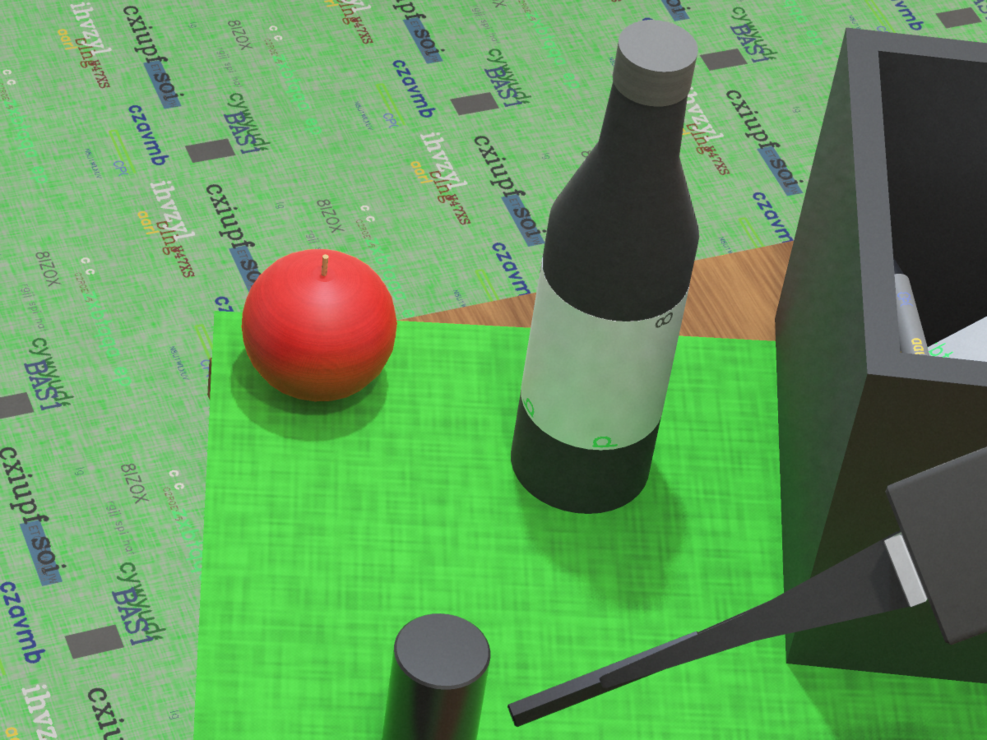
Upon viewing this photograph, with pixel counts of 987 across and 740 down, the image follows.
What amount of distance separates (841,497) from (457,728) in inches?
6.71

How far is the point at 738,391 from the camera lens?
132.9 centimetres

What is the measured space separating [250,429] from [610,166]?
0.728ft

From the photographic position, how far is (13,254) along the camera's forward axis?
2.647 m

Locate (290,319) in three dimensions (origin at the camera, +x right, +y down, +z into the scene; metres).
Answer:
(-0.084, -0.021, 1.256)

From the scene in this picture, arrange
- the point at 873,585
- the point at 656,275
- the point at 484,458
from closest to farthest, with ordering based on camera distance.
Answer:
the point at 873,585 < the point at 656,275 < the point at 484,458

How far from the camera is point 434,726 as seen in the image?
3.716 feet

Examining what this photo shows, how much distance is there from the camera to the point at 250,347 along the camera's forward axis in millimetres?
1273

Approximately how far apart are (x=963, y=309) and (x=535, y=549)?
0.232 metres

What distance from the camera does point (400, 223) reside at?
8.949ft

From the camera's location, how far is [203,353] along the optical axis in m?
2.588

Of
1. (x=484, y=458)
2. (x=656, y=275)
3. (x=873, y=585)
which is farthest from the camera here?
(x=484, y=458)

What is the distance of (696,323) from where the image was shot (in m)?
1.359

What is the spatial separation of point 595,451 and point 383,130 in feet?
5.248

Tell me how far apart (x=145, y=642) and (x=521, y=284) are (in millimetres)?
527

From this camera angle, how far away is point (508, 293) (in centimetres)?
267.9

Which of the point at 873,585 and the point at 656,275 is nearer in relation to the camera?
the point at 873,585

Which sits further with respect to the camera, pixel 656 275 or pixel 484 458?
pixel 484 458

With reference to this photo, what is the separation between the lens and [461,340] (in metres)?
1.332

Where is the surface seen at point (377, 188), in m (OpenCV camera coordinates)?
(-0.106, -0.166, 2.756)

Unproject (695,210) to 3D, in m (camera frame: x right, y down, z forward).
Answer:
(0.186, -0.147, 2.781)

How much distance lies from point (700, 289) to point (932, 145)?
5.93 inches
